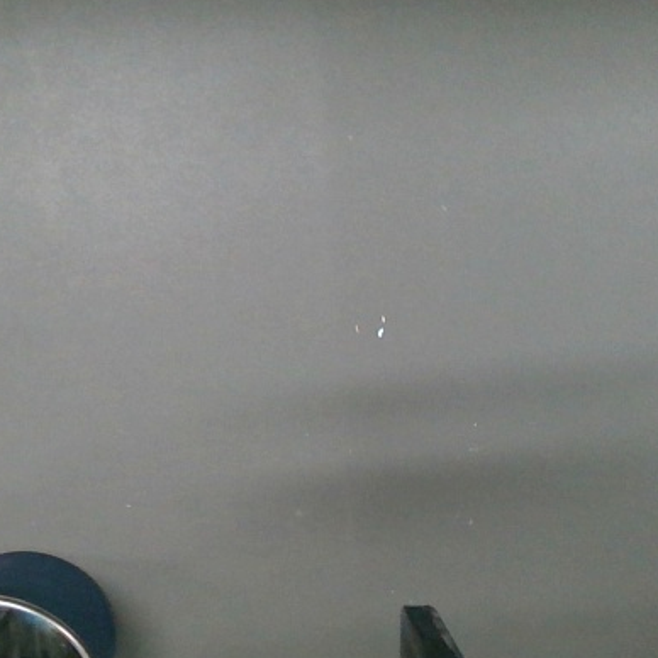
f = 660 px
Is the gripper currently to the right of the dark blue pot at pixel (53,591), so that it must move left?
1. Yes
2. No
1. Yes
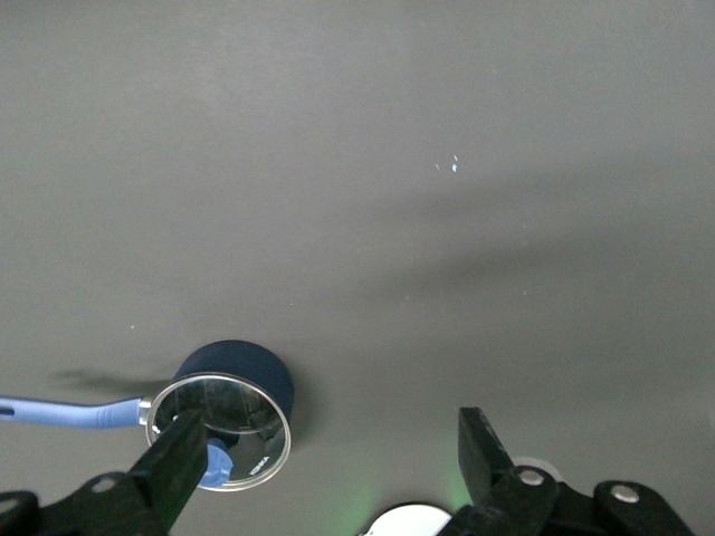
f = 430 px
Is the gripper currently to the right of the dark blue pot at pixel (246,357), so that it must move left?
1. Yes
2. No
1. Yes
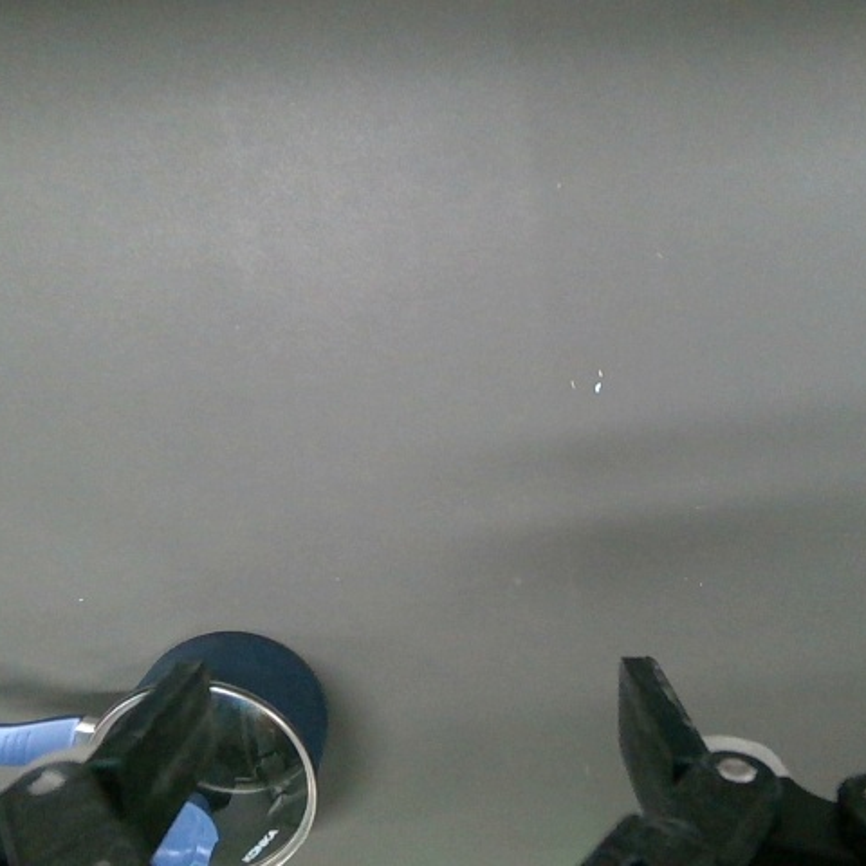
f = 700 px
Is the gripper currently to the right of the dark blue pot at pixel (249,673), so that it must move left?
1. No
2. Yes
2. Yes
